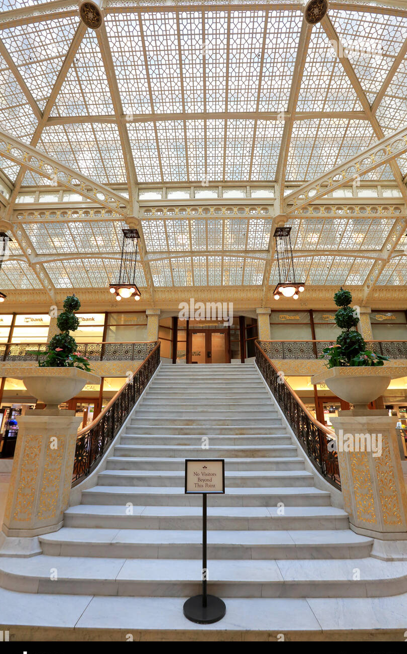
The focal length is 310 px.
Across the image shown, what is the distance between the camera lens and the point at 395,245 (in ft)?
36.3

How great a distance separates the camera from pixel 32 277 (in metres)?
13.6

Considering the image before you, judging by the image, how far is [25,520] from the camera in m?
3.11

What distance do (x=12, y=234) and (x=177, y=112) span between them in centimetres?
673

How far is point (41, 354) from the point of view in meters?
3.60

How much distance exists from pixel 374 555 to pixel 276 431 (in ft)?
9.00

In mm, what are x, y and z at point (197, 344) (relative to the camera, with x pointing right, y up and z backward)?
(-298, -879, -15757)

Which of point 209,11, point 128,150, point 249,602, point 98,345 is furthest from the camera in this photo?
point 98,345

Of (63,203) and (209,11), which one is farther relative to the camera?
(63,203)

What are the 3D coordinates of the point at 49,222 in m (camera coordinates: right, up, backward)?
(-5.00, 3.37, -10.31)

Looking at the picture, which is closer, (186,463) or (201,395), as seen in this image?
(186,463)

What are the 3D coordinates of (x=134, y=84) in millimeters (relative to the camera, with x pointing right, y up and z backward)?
(-1834, 6475, -8621)

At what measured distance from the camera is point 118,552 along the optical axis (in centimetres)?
293

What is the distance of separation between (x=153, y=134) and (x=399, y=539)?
1115 cm

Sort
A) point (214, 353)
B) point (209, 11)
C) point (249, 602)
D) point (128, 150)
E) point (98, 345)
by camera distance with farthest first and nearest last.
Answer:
point (214, 353) → point (98, 345) → point (128, 150) → point (209, 11) → point (249, 602)

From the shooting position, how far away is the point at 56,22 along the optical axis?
7444mm

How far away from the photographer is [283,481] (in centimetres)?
420

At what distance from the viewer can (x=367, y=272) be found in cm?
1336

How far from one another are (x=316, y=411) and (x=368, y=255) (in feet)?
20.2

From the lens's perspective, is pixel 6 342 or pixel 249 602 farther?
pixel 6 342

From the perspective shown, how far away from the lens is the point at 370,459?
3.20m

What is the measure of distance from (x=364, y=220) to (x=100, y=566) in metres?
12.5

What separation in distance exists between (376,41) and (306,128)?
2.35 m
